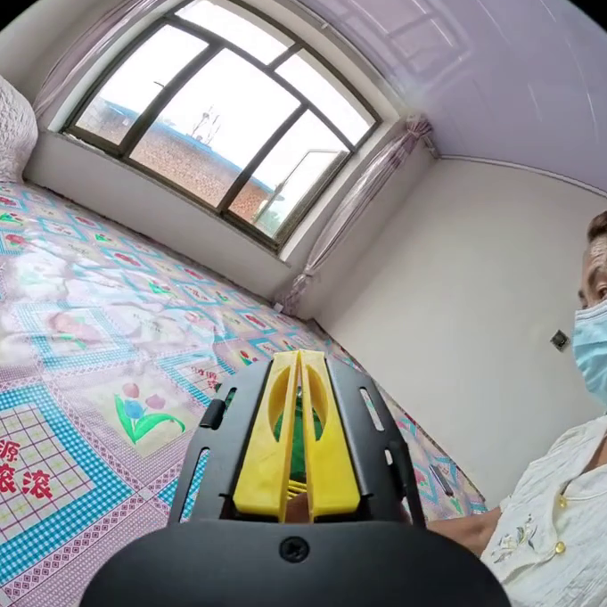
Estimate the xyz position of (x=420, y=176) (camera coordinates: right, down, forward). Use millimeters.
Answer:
(1277, -1468, 2515)

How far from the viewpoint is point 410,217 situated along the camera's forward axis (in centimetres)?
245.1

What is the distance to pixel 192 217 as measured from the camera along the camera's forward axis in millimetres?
1992

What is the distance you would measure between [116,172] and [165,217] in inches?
22.51

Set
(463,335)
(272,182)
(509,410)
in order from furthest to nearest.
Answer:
(272,182)
(463,335)
(509,410)

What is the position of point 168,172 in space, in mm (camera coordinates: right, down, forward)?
(-1146, -1195, 1903)

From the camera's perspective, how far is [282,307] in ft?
8.260

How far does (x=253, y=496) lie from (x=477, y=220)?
254.5cm

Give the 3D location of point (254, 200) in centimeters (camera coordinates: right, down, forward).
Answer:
(-47.1, -101.9, 238.5)

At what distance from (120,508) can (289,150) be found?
107.46 inches

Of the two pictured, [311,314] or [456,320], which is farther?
[311,314]

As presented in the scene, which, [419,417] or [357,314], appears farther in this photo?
[357,314]

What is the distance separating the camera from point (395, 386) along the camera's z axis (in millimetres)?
1874

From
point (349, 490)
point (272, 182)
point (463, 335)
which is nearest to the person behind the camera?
point (349, 490)

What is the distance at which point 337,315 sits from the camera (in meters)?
2.674

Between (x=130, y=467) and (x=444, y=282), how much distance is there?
2.249 metres

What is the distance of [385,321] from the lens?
7.234ft

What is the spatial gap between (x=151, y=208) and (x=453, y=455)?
2.952 m

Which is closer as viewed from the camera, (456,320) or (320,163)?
(456,320)

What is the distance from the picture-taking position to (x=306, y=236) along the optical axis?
2.471 meters

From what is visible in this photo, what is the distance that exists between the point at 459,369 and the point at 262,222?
2.218 metres

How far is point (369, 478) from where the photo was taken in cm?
5.9

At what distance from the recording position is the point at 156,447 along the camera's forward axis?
1.400 ft
